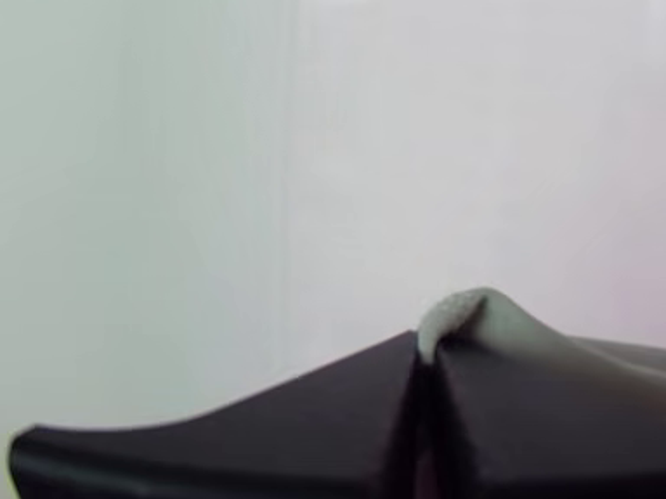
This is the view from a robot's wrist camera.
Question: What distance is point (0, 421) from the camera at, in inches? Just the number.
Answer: 20.4

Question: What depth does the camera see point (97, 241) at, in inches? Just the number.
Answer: 17.1

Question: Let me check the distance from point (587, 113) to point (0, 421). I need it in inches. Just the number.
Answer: 23.3

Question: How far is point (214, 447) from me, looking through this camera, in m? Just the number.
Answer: 0.050

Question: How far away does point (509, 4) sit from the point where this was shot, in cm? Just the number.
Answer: 34.4

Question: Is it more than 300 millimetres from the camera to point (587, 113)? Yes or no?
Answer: yes

